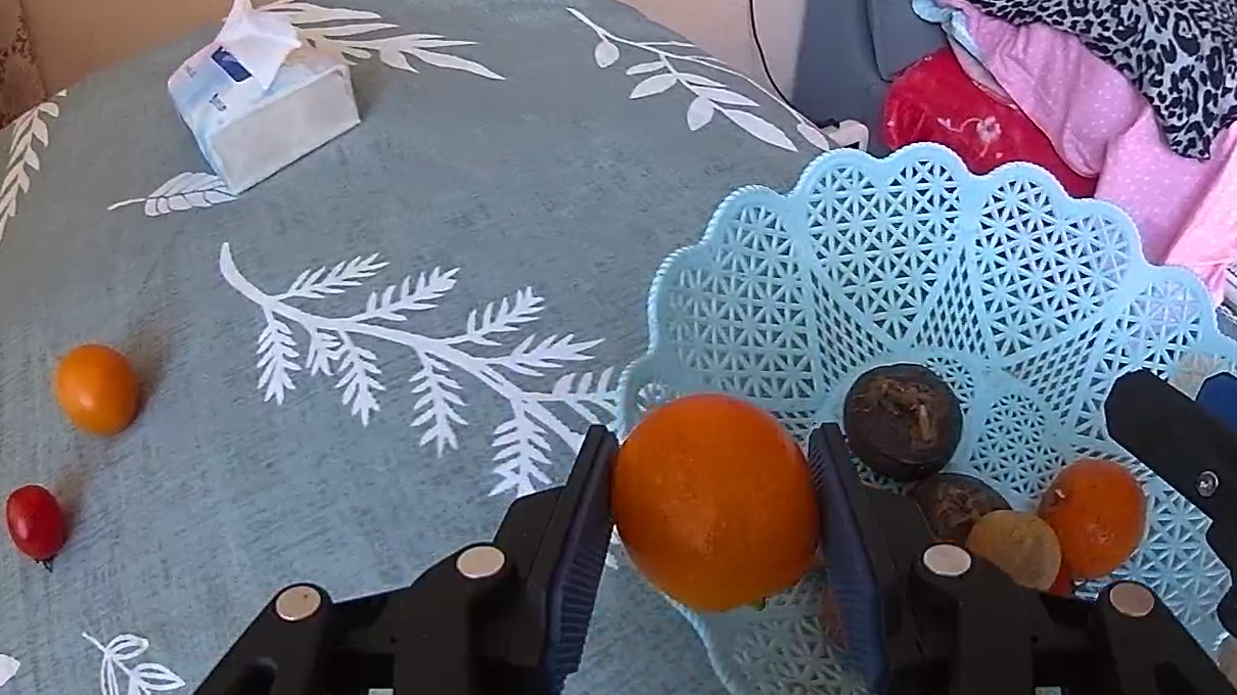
**Question:** In a camera coordinate system whose z axis points into the scene, would the tissue pack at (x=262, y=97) sit at a higher z than the orange fruit at (x=711, y=480)?
**Answer:** yes

**Question:** If the picture were mirrored top-to-bottom, would the tissue pack then sit nearer the bottom edge than the orange fruit at (x=711, y=480)?
**Answer:** yes

**Question:** If the two objects switched spots, which would shift left in the camera's view, the orange fruit at (x=711, y=480) or the tissue pack?
**Answer:** the orange fruit

**Question:** If I tell someone to run a cable straight from the camera to one object, which needs less cable, the orange fruit at (x=711, y=480) or the tissue pack?
**Answer:** the orange fruit

**Question:** If the orange fruit at (x=711, y=480) is dragged toward the tissue pack, which side of the orange fruit at (x=711, y=480) trails, left or right?
**Answer:** right

